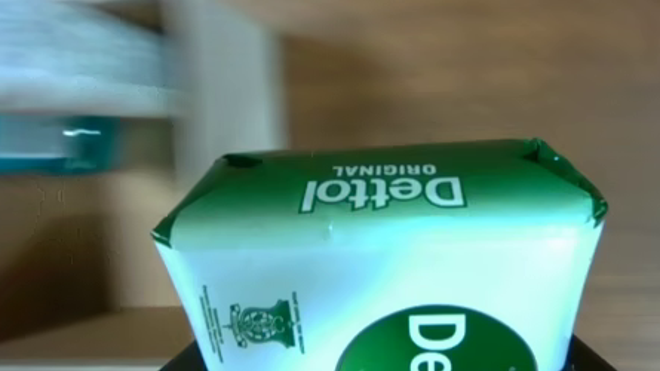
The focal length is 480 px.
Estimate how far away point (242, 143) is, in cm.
27.7
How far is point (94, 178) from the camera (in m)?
0.344
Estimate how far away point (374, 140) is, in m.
0.311
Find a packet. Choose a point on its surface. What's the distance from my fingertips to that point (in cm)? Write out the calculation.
Where the fingertips would meet: pixel (399, 326), depth ≈ 9.5 cm
Packet: pixel (380, 267), depth ≈ 5.8 cm
Ahead = object depth - fingertip depth = 5.8 - 9.5 = -3.7 cm
Right of the fingertips ≈ -0.2 cm
Down from the fingertips ≈ -2.1 cm
Total distance = √(ahead² + right² + down²) = √((-3.7)² + (-0.2)² + (-2.1)²) = 4.3 cm
